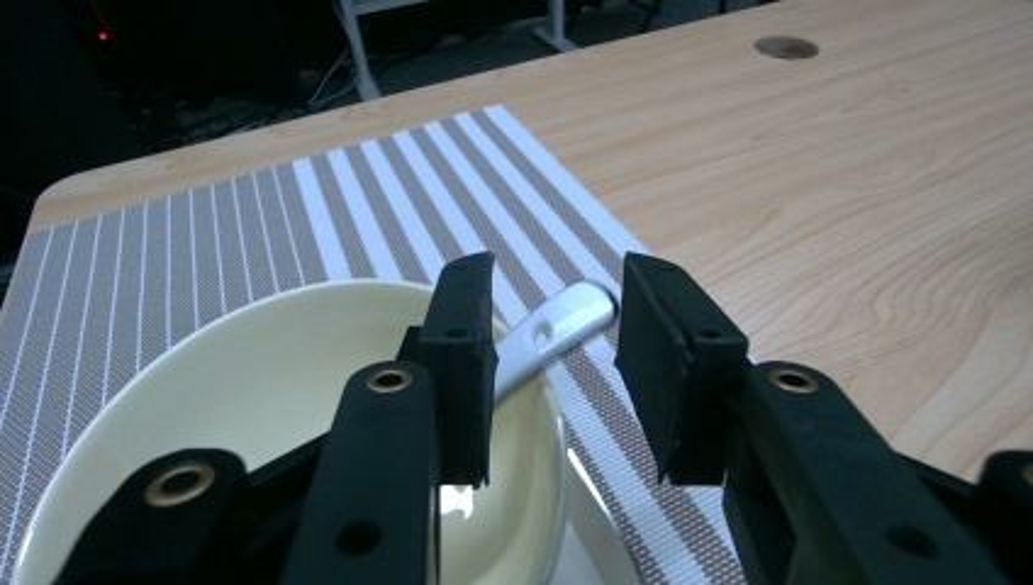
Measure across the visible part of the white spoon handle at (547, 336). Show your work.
Physical size ≈ 1.3 cm
Opposite edges: (531, 314), (561, 355)
Size in the image = √((561 − 531)² + (355 − 314)²) = 51 px
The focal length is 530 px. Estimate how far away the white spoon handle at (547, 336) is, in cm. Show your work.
Distance from the camera = focal length × physical size / size in the image = 530 × 1.3 / 51 = 13.5 cm
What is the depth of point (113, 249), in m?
0.292
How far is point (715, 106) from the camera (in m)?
0.367
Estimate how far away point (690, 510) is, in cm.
17.6
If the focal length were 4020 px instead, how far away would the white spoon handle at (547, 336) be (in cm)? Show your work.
Distance from the camera = focal length × physical size / size in the image = 4020 × 1.3 / 51 = 102.5 cm
